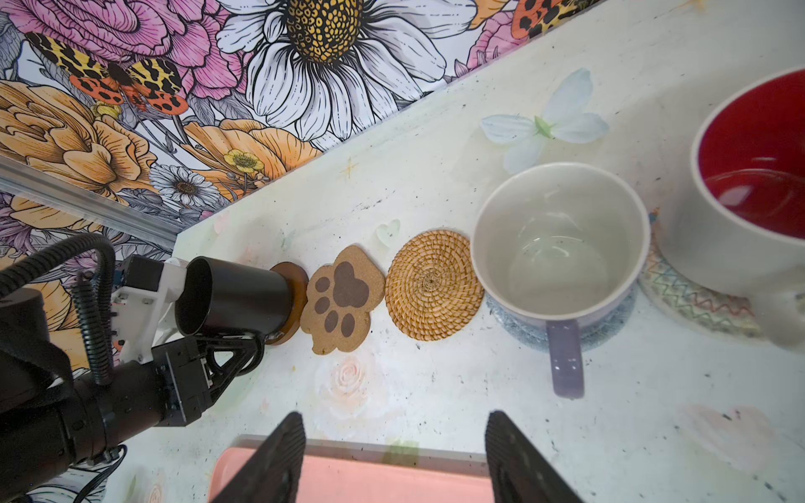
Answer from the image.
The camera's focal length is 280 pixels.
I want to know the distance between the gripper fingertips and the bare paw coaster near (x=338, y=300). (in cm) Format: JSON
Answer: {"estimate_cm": 25.1}
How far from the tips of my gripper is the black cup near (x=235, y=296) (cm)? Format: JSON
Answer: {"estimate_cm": 27.1}
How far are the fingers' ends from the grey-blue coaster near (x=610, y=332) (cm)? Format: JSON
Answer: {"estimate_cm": 18.5}
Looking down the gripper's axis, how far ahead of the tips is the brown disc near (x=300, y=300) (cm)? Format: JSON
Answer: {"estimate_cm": 24.9}
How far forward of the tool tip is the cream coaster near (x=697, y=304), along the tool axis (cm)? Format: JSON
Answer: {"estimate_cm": 8.7}
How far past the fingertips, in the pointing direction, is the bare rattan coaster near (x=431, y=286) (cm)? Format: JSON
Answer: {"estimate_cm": 18.1}
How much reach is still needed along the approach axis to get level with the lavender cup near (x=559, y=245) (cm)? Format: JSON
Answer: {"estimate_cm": 14.7}
